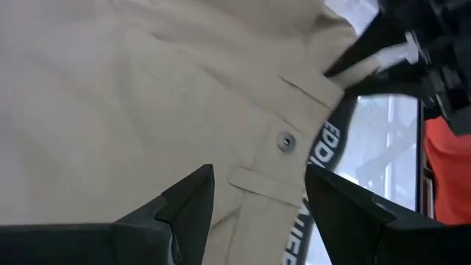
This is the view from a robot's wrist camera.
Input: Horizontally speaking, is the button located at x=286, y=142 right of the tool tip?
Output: yep
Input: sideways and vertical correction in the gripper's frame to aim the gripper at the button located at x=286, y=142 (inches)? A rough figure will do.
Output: right 1 in, down 1 in
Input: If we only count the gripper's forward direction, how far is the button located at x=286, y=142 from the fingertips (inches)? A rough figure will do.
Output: 5 in
